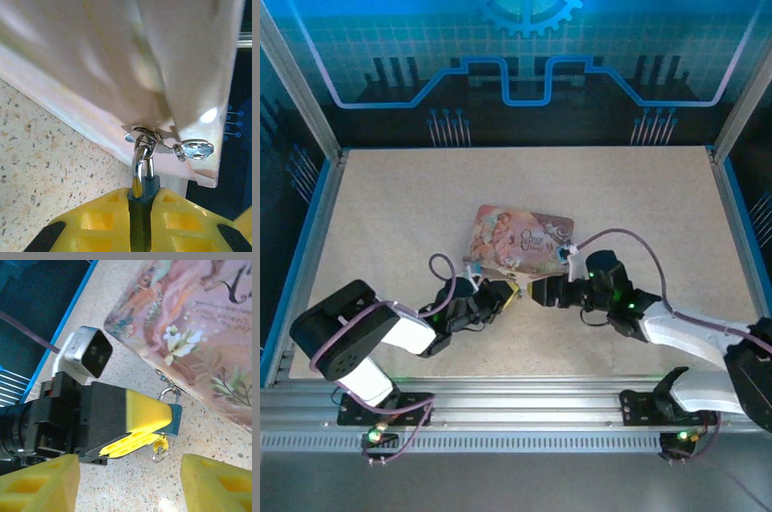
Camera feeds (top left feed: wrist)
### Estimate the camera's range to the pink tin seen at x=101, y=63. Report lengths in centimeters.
6 cm

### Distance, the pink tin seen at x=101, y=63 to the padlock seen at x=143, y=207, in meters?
0.05 m

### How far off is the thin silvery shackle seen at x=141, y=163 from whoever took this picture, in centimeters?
8 cm

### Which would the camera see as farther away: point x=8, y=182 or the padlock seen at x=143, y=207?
Point x=8, y=182

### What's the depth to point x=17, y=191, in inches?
4 in

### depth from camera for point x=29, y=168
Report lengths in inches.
4 in

